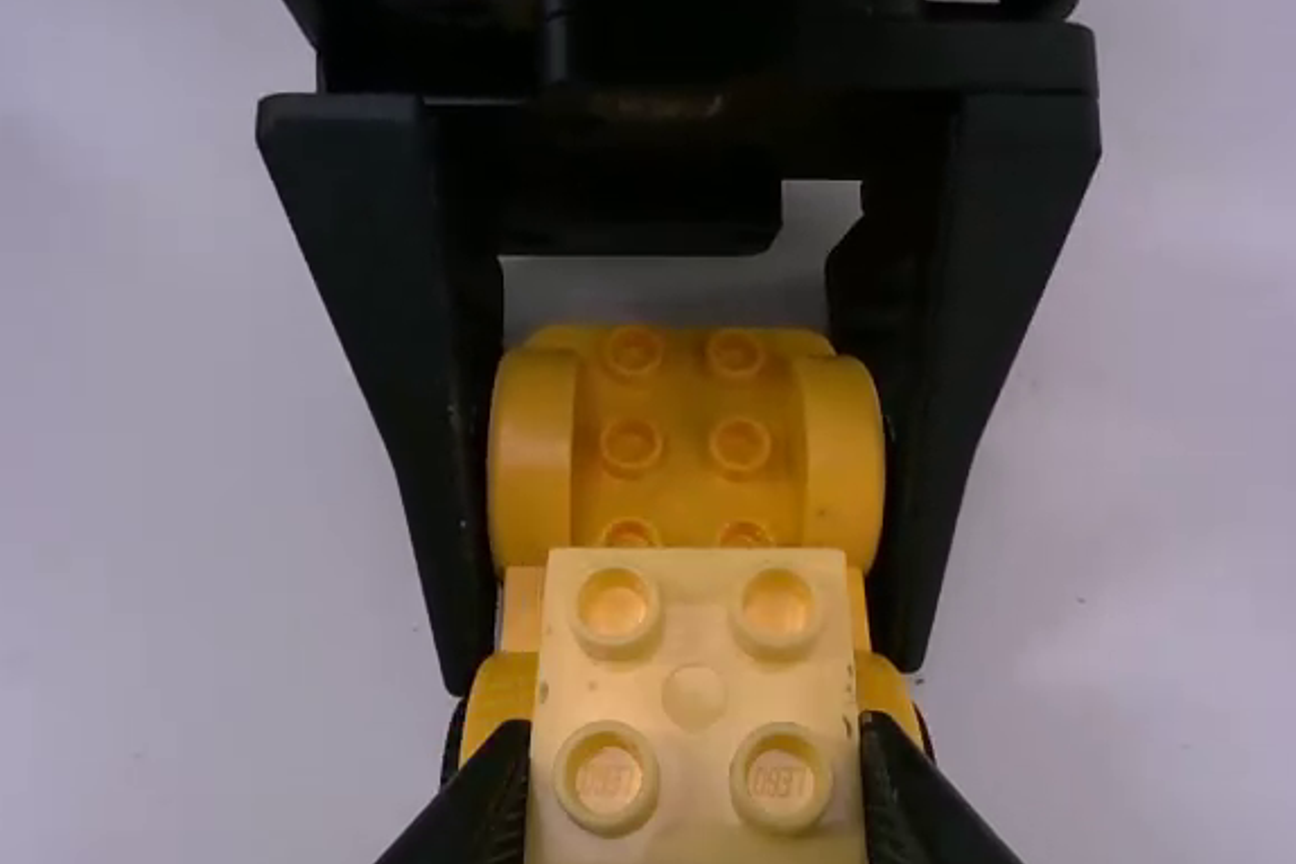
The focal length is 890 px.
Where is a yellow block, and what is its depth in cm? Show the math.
Location: (696, 826)
Endpoints: (531, 762), (856, 762)
Size in the image = 856 − 531 = 325 px
Real size ≈ 3.2 cm
Depth = focal length × real size / size in the image = 890 × 3.2 / 325 = 8.8 cm
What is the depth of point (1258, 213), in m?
0.187
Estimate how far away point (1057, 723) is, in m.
0.137
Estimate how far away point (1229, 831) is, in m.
0.129
